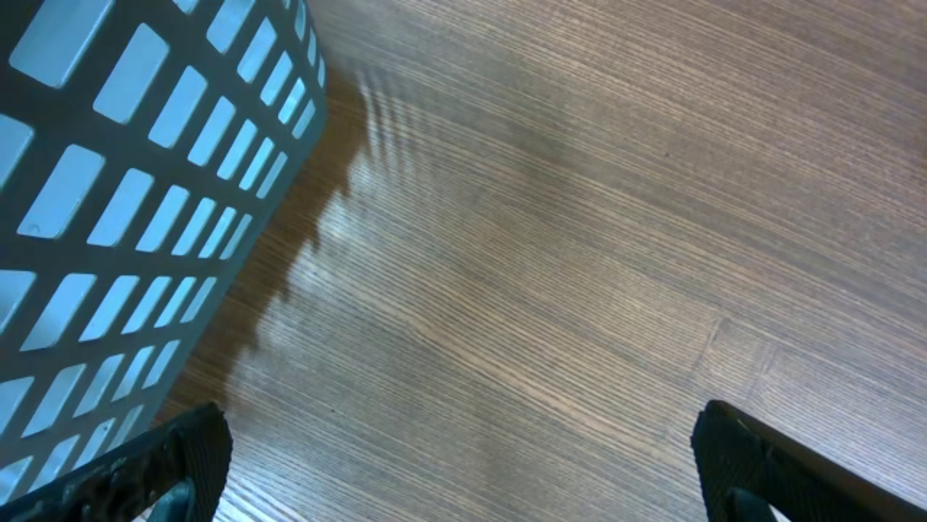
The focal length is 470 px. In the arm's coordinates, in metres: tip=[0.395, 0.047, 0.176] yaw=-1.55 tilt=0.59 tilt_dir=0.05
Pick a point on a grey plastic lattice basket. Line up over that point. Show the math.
Grey plastic lattice basket: at (162, 94)
Spot straight below the gripper: (467, 359)
Gap right in the picture: about -0.091 m
Gap up in the picture: about 0.088 m
Picture right, in the arm's axes = (cos(yaw), sin(yaw)) = (cos(-1.55), sin(-1.55)) = (0.021, -1.000)
Picture up, in the arm's axes = (-sin(yaw), cos(yaw)) = (1.000, 0.021)
Move = gap right * picture right + gap up * picture up = -0.091 * (0.021, -1.000) + 0.088 * (1.000, 0.021) = (0.086, 0.093) m
New position = tip + move = (0.395, 0.047) + (0.086, 0.093) = (0.481, 0.140) m
Distance to move = sqrt(0.086^2 + 0.093^2) = 0.127 m
Lined up to begin with (within 0.02 m)? 0.127 >= 0.02, so no
